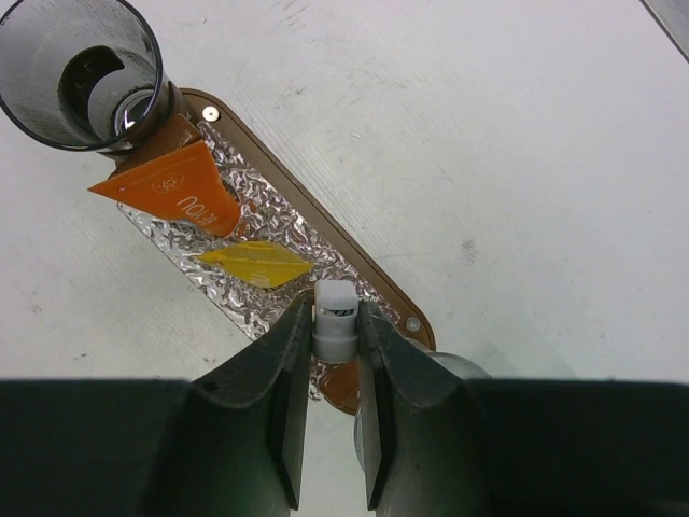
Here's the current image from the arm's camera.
the orange toothpaste tube at pixel [172, 190] depth estimate: 7 in
measured distance the orange toothpaste tube at pixel [172, 190] to the white toothbrush at pixel [336, 312]: 4 in
the white toothbrush at pixel [336, 312] distance from lens: 5 in
measured depth of the point at [411, 161]: 14 in
the point at [293, 318] distance from viewpoint: 5 in
closer one (the point at [275, 472], the point at [309, 162]): the point at [275, 472]
